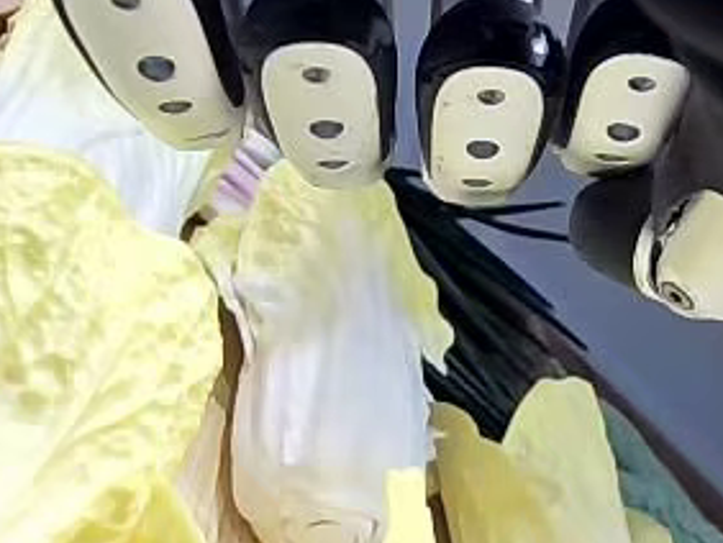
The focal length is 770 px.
Which is the far one, the point at column 693, row 165 or the point at column 275, row 65?
Answer: point at column 275, row 65
I'd like the distance from the camera to the point at column 3, row 390. [millimetres] Just the number.
Answer: 143
is the camera less than 80 millimeters away from the point at column 260, row 44
Answer: no
Which is nearest the camera out of the point at column 344, row 113 and the point at column 696, row 1?
Answer: point at column 696, row 1
The point at column 37, row 526 is how far from the point at column 275, row 65, in millimetres? Just the number.
Answer: 85
